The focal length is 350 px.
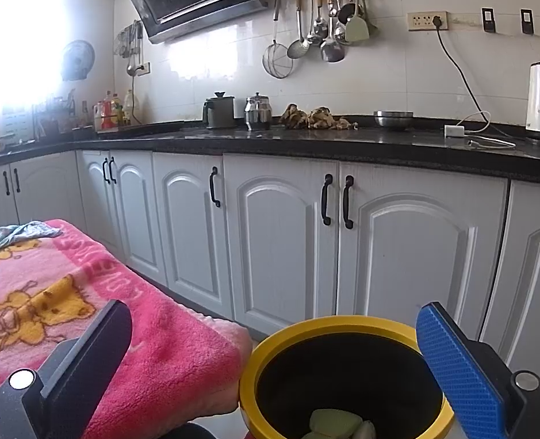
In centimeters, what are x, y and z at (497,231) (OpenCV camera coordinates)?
(46.3, 2.7, 61.3)

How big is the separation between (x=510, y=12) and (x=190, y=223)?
1.370 metres

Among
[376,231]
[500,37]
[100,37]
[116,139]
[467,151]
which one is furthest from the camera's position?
[100,37]

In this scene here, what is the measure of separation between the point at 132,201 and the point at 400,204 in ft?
3.848

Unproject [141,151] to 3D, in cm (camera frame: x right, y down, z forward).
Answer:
(-51.8, -27.3, 134.0)

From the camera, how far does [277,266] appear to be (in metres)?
1.031

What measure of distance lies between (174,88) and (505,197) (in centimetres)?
189.0

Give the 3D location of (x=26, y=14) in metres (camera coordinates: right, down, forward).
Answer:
(-1.711, -1.410, 1.707)

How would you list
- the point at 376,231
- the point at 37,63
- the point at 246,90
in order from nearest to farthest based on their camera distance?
the point at 376,231 < the point at 246,90 < the point at 37,63

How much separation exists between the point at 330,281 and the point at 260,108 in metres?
0.737

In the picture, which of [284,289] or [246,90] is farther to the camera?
[246,90]

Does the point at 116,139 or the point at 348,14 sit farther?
the point at 116,139

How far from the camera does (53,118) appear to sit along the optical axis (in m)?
2.030

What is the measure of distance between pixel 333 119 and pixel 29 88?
80.38 inches

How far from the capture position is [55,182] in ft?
5.648

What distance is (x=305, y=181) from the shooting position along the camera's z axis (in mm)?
888

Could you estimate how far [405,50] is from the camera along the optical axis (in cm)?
112.1

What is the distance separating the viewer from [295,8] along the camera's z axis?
4.400 feet

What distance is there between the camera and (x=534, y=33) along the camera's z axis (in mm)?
803

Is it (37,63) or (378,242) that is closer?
(378,242)

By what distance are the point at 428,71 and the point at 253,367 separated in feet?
3.750

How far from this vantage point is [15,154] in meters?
1.508

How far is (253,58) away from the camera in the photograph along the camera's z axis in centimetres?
156.2
